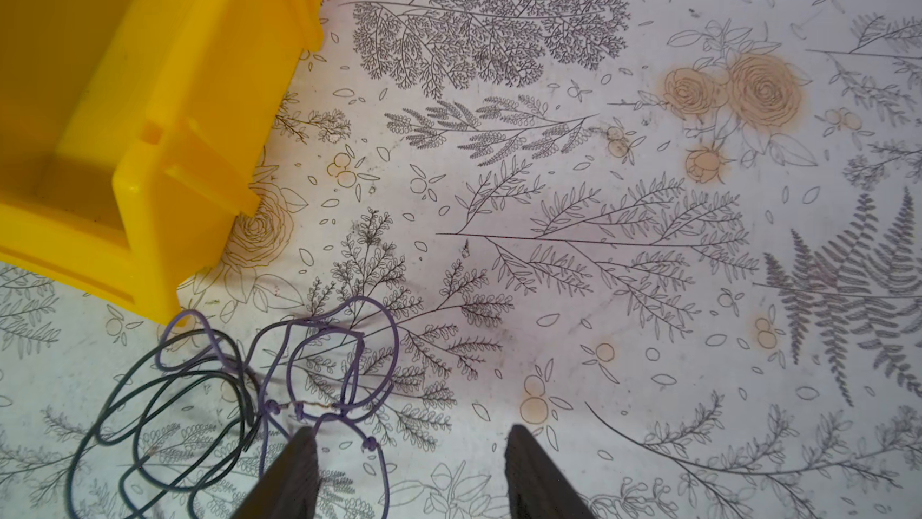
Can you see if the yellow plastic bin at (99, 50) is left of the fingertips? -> Yes.
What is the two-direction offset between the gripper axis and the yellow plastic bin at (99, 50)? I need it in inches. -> left: 6.6 and up: 3.4
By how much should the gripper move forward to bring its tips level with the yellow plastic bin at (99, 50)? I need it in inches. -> 5.9
